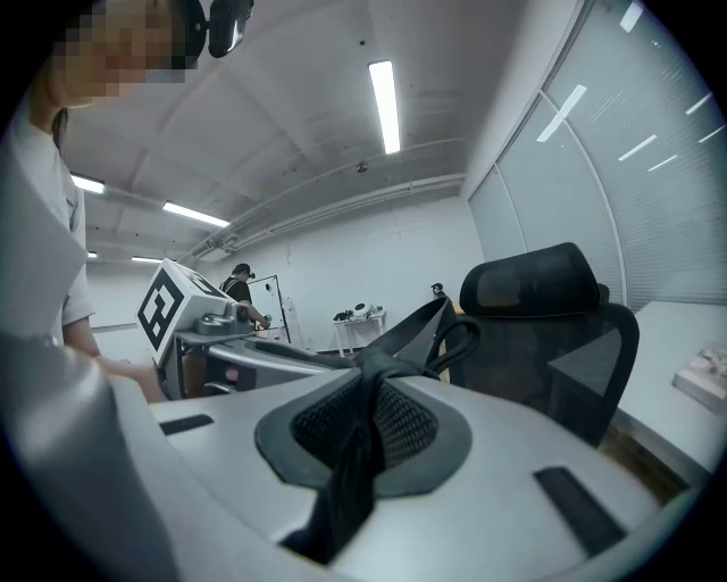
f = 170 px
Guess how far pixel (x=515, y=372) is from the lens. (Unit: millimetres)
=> About 323 millimetres.
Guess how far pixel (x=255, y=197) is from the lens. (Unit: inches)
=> That's 117.4 inches.
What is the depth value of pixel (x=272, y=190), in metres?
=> Around 3.022 metres.
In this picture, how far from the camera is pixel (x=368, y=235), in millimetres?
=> About 3082 millimetres from the camera.
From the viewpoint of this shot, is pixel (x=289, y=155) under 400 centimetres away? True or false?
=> True.
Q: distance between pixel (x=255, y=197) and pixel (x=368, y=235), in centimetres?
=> Roughly 258.5 centimetres.
